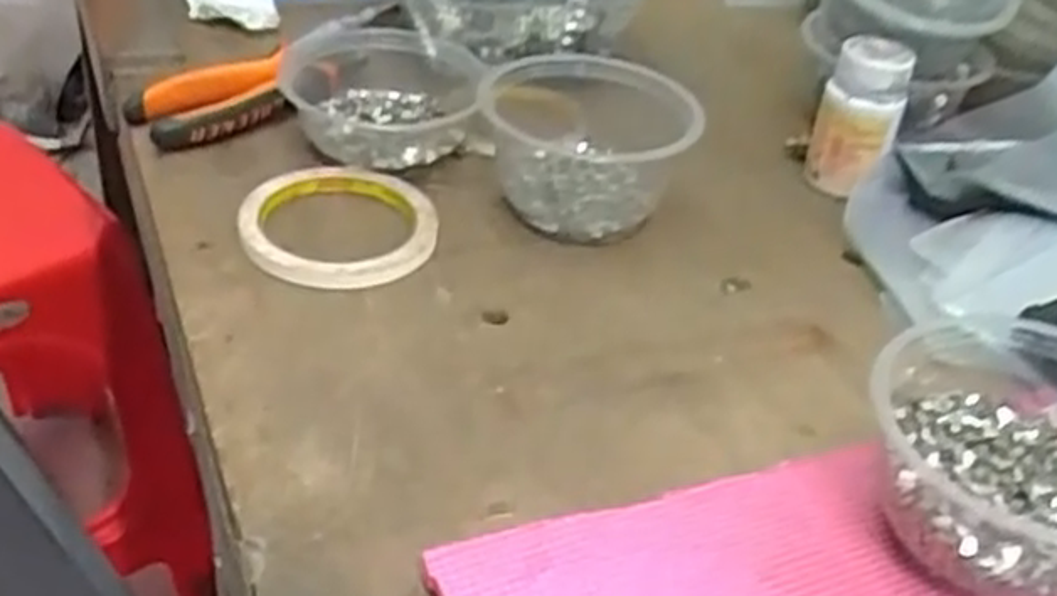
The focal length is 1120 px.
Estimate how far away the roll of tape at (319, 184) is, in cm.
57.3
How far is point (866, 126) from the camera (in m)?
0.617
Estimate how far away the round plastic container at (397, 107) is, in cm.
64.9
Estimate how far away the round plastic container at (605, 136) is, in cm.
61.2
